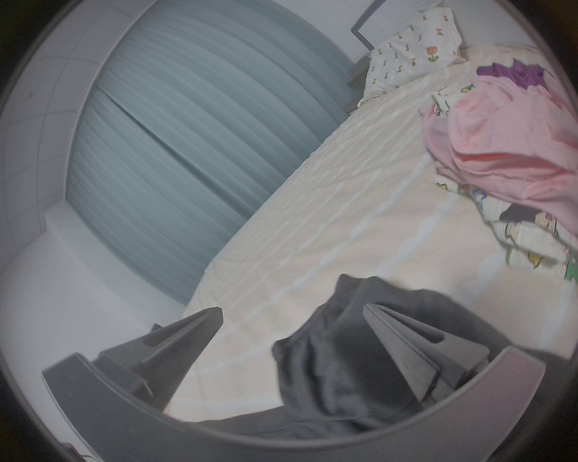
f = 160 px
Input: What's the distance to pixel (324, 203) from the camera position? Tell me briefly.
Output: Somewhere near 0.347 m.
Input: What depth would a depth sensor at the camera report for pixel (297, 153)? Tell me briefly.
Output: Roughly 1.162 m from the viewpoint.
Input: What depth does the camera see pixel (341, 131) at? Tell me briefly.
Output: 0.680 m or so.
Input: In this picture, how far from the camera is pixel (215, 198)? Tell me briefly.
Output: It's about 1.262 m away.
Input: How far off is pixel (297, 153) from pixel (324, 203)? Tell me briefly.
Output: It's about 0.987 m.
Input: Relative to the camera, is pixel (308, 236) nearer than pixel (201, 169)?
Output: yep
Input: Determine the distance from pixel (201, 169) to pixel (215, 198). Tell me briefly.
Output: approx 0.273 m
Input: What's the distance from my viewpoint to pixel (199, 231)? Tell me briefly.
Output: About 1.398 m from the camera.
